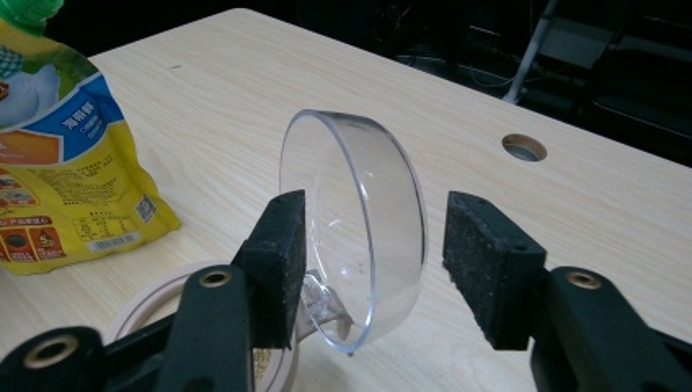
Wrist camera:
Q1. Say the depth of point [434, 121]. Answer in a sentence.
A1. From the viewpoint of this photo, point [434, 121] is 16.9in away.

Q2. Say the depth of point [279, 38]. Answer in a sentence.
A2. From the viewpoint of this photo, point [279, 38] is 22.2in away.

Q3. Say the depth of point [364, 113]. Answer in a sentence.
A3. From the viewpoint of this photo, point [364, 113] is 17.0in away.

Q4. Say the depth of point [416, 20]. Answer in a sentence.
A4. From the viewpoint of this photo, point [416, 20] is 79.5in away.

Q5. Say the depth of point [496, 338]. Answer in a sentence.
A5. From the viewpoint of this photo, point [496, 338] is 3.0in away.

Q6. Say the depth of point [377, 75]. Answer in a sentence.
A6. From the viewpoint of this photo, point [377, 75] is 19.6in away.

